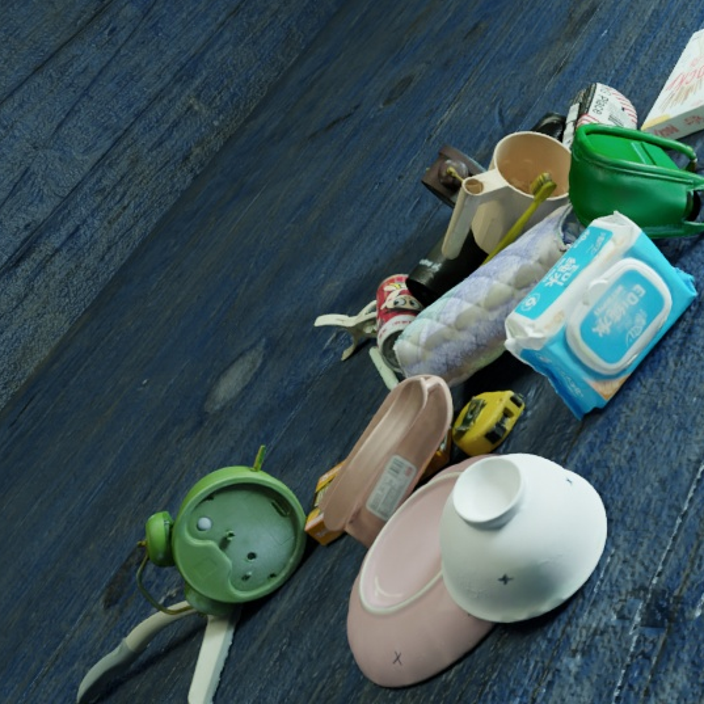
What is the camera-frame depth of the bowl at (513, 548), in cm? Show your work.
Opposite edges: (523, 453), (523, 621)
Real size across the view ≈ 11.0 cm
Size in the image = 621 − 453 = 168 px
Focal length ≈ 1200 px
Depth = focal length × real size / size in the image = 1200 × 11.0 / 168 = 78.6 cm
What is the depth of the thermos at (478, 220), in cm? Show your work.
Opposite edges: (407, 278), (568, 157)
Real size across the view ≈ 21.0 cm
Size in the image = √((568 − 407)² + (278 − 157)²) = 201 px
Depth = focal length × real size / size in the image = 1200 × 21.0 / 201 = 125.4 cm
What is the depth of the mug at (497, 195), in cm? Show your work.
Opposite edges: (441, 242), (570, 162)
Real size across the view ≈ 14.4 cm
Size in the image = √((570 − 441)² + (242 − 162)²) = 152 px
Depth = focal length × real size / size in the image = 1200 × 14.4 / 152 = 113.7 cm
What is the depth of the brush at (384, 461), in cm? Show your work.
Opposite edges: (446, 384), (328, 534)
Real size across the view ≈ 15.5 cm
Size in the image = √((446 − 328)² + (534 − 384)²) = 191 px
Depth = focal length × real size / size in the image = 1200 × 15.5 / 191 = 97.4 cm
